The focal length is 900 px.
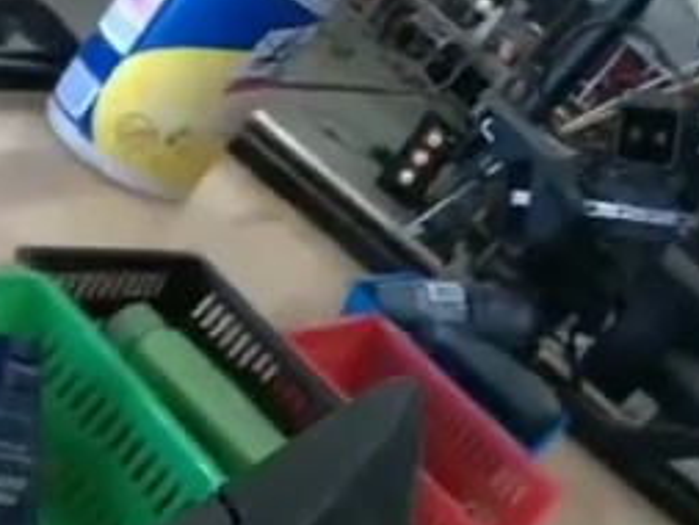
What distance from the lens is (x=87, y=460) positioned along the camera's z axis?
343mm

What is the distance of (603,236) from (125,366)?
19.65 inches

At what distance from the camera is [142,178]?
57.8 centimetres

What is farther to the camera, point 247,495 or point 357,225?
point 357,225

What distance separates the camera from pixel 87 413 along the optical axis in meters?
0.346

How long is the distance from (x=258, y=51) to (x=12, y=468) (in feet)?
1.071

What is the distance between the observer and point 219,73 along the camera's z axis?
0.560 metres

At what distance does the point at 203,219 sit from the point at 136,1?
14.8 cm

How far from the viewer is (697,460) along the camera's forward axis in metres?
0.783

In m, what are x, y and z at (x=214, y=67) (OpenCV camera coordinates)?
(-0.077, -0.116, 0.557)

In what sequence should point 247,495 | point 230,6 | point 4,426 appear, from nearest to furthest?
1. point 247,495
2. point 4,426
3. point 230,6

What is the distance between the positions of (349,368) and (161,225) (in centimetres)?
16.6

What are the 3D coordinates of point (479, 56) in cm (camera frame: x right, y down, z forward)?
(63.2, -99.5, 428.7)

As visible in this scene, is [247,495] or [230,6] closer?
[247,495]

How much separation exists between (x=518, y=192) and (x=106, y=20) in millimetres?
365

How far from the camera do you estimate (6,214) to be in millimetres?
497

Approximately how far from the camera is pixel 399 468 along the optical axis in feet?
0.306

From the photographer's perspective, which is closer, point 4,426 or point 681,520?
point 4,426

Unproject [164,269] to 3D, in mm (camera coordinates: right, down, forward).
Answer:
(-79, 3, 419)

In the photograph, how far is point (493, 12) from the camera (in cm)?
426.2

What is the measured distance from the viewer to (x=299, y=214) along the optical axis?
758mm

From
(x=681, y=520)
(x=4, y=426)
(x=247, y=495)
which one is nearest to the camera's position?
(x=247, y=495)

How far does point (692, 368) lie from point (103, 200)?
0.707 metres
